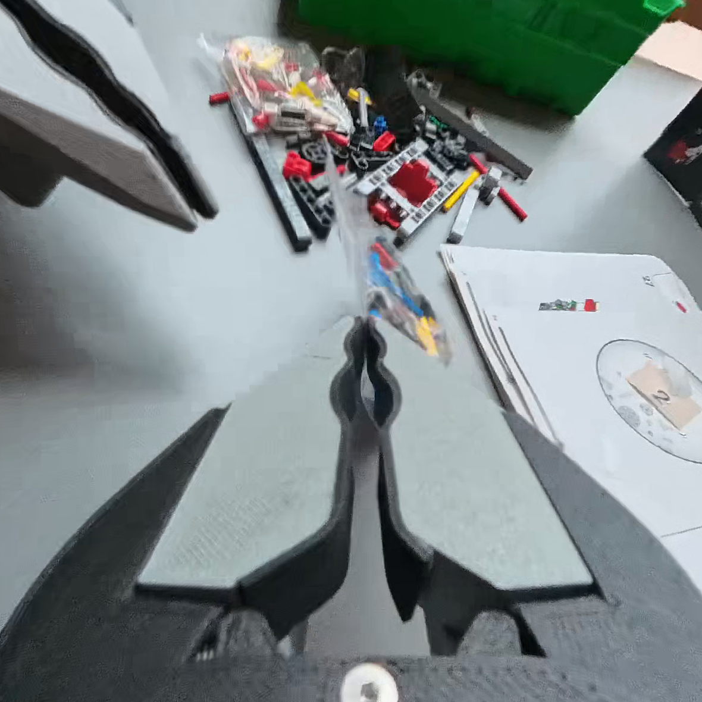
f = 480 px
Point (605,37) vs point (400,569), which is nearer the lens?
A: point (605,37) B: point (400,569)
B
Does the camera see point (532,334) from a shorter distance than point (230,434)?
A: Yes B: No
B
Give me the direct distance from point (532,334) to point (261,70).
A: 47.0 cm B: 22.6 cm
B
I'd like the distance from the camera to point (323,147).
A: 50.9 cm B: 29.1 cm
B
Tell me how far into the scene point (673,446) sits, measured from the camera.
A: 38.4 cm B: 23.5 cm
B
What is the depth value of point (261,70)?
A: 29.9 cm B: 16.1 cm
A
Between point (605,37) and point (673,446), what's the distance?
A: 17.7 cm B: 33.5 cm
B
